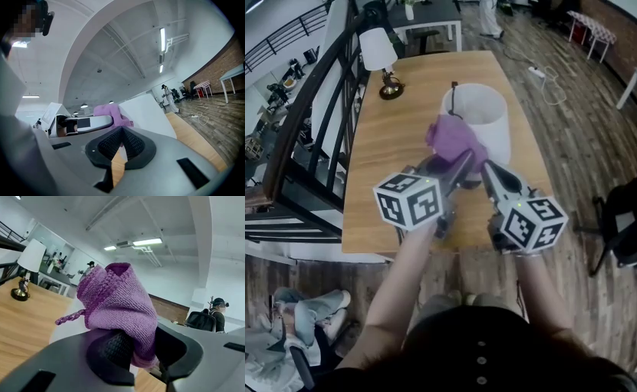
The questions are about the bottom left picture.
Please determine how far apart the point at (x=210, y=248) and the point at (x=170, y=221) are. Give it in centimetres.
177.0cm

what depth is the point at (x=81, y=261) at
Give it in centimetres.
554.1cm

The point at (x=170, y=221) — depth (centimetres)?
168.5cm

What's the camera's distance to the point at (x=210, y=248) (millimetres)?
724mm

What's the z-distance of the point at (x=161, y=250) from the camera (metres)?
2.972m

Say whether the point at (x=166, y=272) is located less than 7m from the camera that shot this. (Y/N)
Y

